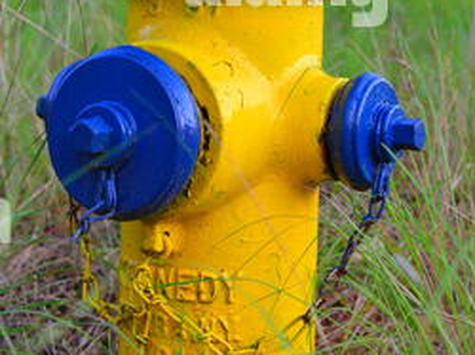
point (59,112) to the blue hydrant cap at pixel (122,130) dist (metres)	0.09
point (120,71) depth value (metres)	1.29
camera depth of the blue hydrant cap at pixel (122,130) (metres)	1.26
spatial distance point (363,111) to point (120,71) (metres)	0.24
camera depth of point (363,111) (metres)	1.34
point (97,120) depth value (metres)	1.26
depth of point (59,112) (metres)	1.33
